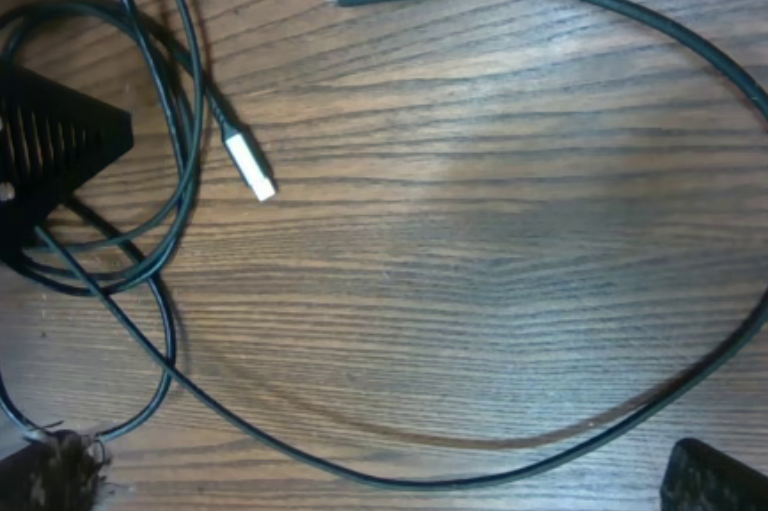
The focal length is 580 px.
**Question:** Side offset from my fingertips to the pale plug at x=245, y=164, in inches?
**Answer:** Roughly 2.3 in left.

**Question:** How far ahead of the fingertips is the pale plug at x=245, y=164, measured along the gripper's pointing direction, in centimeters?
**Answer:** About 15.8 cm.

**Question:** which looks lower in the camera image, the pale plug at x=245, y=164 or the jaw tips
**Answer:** The jaw tips are lower in the camera image.

